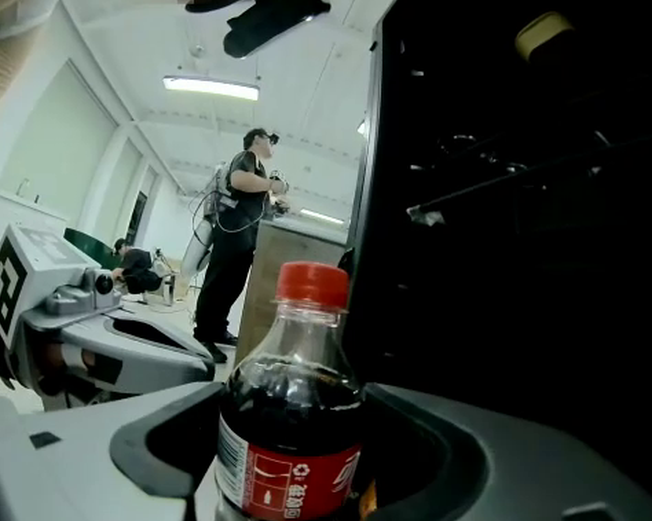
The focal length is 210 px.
Operator: Depth estimate for point (x=289, y=142), please. Give it in m.
Robot: 3.13 m
Operator: With point (x=116, y=385) as zero, what's the depth of point (x=237, y=98), in m?
Robot: 2.25 m
Operator: 0.6 m: is point (x=222, y=230) farther than that from the camera? (yes/no)
Robot: yes
